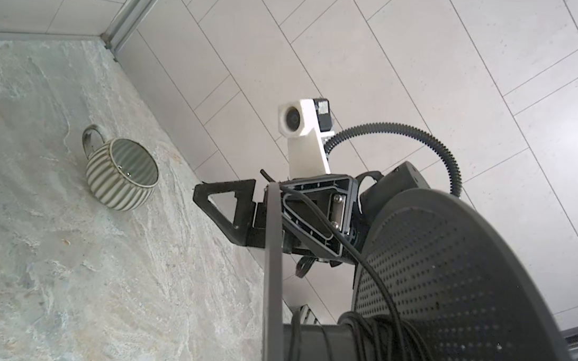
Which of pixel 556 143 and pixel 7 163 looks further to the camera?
pixel 556 143

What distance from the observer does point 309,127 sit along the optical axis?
34.3 cm

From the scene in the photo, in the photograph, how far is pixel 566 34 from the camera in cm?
62.7

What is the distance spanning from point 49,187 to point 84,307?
169 millimetres

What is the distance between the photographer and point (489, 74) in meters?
0.665

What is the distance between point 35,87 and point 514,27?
78.2cm

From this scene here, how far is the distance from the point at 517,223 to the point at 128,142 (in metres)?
0.732

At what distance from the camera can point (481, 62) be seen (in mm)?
662

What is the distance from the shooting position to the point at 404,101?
2.320ft

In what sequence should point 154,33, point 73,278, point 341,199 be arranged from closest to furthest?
point 341,199, point 73,278, point 154,33

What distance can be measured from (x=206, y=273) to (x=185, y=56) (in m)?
0.438

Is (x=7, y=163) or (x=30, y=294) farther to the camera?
(x=7, y=163)

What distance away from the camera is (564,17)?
0.622 metres

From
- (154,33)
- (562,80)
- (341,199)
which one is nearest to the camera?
(341,199)

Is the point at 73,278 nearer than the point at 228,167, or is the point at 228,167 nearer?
the point at 73,278

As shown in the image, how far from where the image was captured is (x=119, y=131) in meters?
0.651

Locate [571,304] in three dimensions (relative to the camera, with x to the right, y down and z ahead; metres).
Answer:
(0.572, 0.238, 0.741)

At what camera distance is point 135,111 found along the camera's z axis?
0.714m

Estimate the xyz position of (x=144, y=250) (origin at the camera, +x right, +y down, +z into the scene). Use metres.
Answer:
(-0.238, 0.108, 0.557)

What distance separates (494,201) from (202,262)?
0.577 metres

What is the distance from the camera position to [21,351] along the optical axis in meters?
0.355

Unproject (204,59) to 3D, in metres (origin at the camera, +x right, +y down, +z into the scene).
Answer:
(-0.184, -0.236, 0.770)

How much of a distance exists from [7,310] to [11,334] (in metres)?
0.026
